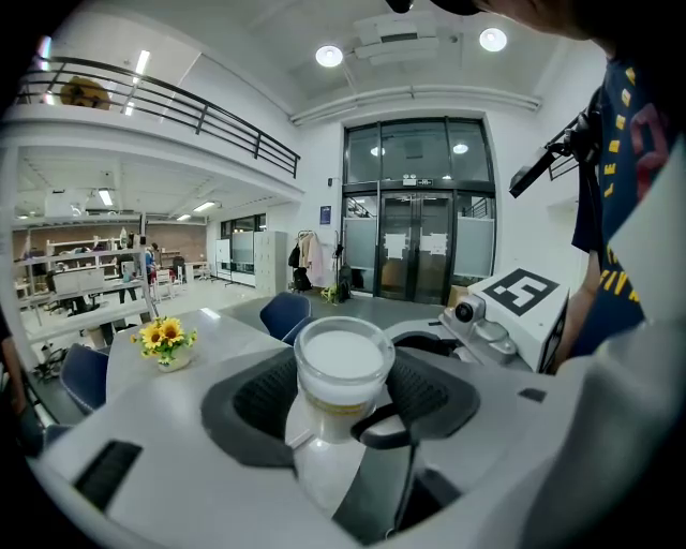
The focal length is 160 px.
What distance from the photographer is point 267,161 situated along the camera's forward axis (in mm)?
3043

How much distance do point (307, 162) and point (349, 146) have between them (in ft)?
4.10

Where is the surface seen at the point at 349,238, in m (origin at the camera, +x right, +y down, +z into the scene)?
(0.185, -0.818, 3.992)

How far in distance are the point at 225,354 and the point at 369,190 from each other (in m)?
3.98

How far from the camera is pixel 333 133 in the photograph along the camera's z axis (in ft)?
11.45

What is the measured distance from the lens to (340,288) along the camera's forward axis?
139.56 inches

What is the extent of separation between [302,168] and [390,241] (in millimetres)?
3084

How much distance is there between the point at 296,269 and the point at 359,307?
5.602 ft

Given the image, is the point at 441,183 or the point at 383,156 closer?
the point at 441,183

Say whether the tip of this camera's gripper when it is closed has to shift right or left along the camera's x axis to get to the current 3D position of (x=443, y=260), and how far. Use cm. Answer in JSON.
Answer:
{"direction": "right", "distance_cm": 219.6}

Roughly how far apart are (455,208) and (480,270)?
58.15 inches

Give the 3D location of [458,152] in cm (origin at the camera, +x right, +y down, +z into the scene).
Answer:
(268.2, -275.2, 277.0)

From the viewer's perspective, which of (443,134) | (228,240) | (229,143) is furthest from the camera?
(228,240)

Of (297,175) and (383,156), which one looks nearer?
(383,156)

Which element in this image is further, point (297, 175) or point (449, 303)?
point (297, 175)

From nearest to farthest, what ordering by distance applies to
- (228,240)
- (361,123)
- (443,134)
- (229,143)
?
1. (229,143)
2. (443,134)
3. (361,123)
4. (228,240)

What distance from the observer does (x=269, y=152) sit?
295.8 cm

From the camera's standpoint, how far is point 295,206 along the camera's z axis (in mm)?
4161

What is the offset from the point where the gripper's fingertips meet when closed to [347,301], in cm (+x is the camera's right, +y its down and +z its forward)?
(10.9, 62.8, 342.8)

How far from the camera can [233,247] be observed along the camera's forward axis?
19.117ft

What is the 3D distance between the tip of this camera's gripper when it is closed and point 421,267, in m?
3.75

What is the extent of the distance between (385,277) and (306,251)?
1.94 meters

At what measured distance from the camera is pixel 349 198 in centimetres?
389.7

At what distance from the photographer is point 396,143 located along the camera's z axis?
10.838 ft

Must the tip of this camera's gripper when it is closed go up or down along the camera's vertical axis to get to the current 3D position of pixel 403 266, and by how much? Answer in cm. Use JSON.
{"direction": "up", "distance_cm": 16.2}

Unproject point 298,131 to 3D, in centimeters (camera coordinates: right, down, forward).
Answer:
(-128.0, -407.7, 375.4)

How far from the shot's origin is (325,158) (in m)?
3.67
